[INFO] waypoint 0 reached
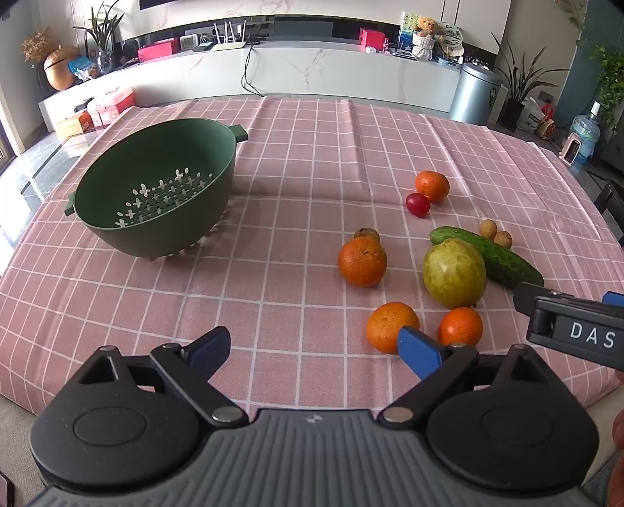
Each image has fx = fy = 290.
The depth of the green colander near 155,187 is 36 centimeters.
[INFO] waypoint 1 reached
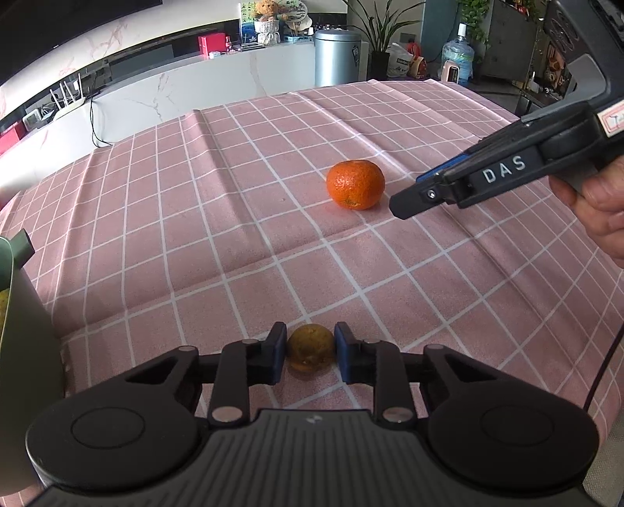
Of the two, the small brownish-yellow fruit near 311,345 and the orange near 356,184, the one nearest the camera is the small brownish-yellow fruit.
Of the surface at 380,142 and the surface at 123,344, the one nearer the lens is the surface at 123,344.
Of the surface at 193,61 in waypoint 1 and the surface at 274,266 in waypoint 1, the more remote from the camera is the surface at 193,61 in waypoint 1.
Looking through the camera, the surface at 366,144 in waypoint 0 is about 45 centimeters away.
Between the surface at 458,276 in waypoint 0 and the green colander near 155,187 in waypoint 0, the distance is 39 centimeters.
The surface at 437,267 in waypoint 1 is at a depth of 20 centimeters.
